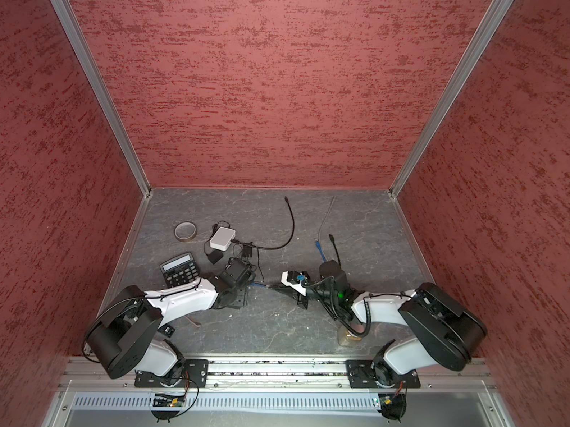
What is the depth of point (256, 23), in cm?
75.1
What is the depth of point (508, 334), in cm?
70.5
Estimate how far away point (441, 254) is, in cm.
96.6
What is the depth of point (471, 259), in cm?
82.7
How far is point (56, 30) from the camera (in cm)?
72.6
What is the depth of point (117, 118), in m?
0.98
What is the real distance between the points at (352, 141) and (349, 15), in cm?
44.4
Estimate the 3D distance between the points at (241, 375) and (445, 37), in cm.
118.8
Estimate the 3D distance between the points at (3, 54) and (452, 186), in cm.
131.5
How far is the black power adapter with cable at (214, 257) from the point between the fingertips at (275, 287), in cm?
28.0
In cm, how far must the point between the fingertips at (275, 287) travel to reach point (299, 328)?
15.4
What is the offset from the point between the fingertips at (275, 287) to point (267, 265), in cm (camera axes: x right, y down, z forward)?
-2.2, -4.1, 14.7
